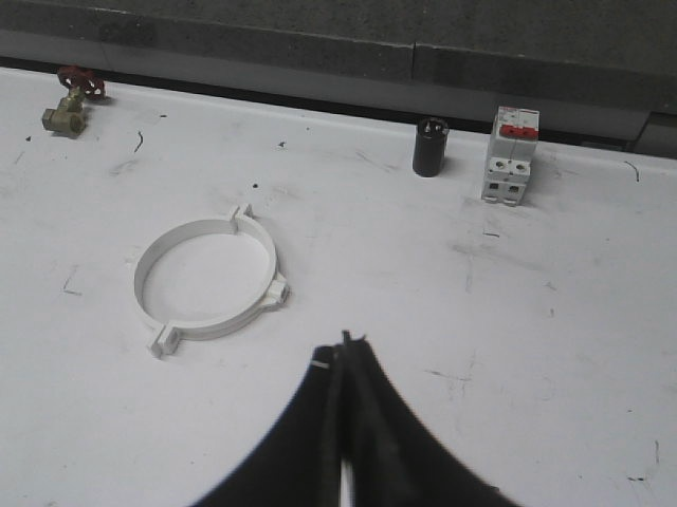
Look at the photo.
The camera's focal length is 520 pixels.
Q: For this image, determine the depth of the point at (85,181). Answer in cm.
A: 53.4 cm
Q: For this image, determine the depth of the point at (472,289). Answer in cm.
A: 43.8 cm
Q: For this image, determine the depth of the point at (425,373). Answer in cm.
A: 39.6 cm
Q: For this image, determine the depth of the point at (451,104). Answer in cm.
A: 54.7 cm
